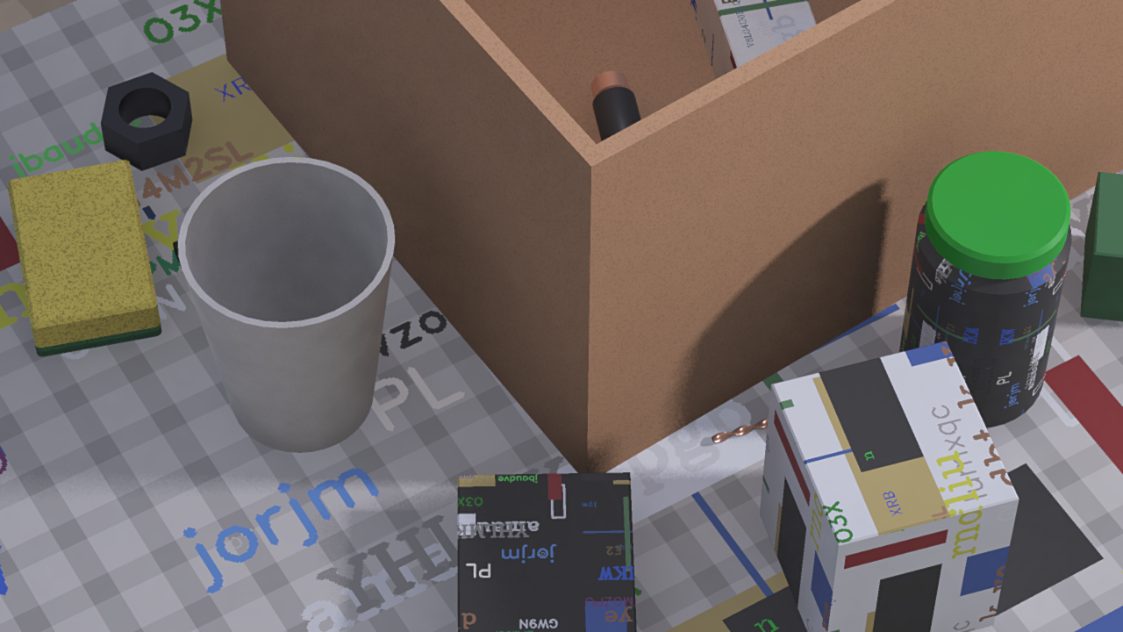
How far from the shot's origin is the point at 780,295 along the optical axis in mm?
1456

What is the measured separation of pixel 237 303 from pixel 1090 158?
400 mm

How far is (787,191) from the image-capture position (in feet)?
4.584

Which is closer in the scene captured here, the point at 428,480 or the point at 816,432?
the point at 816,432

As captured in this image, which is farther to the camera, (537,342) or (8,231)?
(8,231)

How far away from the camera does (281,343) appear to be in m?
1.392

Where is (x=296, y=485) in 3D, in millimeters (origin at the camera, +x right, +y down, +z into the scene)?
(-117, 75, 1467)

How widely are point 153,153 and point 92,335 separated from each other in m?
0.108

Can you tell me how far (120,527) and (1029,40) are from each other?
446mm

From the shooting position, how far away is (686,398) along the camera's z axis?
146.9 centimetres

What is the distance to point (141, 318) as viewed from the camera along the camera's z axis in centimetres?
150.1

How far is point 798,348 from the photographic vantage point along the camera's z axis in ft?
4.924

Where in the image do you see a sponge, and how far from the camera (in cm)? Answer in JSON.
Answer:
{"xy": [83, 258], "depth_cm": 151.1}

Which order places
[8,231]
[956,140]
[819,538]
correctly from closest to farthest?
1. [819,538]
2. [956,140]
3. [8,231]

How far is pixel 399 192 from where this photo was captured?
1494 millimetres

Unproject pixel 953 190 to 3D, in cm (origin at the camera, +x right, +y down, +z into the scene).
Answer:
(16.5, -5.3, 140.7)

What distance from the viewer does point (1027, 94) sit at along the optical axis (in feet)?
4.810

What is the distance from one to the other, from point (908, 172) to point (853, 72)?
100 millimetres

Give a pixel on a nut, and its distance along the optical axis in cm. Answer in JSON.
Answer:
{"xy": [141, 104], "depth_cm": 158.6}
